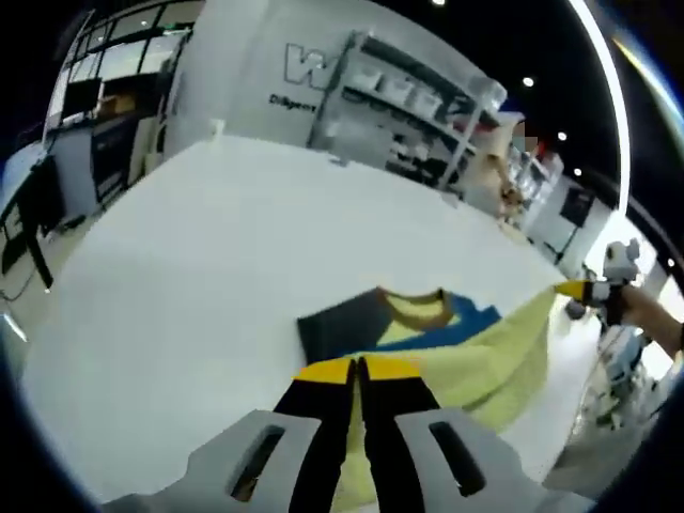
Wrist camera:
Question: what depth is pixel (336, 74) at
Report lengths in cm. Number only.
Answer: 191.0

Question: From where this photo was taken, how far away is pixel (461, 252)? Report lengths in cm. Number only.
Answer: 54.4

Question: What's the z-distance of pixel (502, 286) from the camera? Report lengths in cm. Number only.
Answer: 48.2

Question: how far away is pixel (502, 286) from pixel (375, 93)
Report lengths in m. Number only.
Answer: 1.980

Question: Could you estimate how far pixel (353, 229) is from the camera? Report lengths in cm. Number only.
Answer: 42.6

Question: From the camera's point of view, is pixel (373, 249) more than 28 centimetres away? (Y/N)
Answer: Y

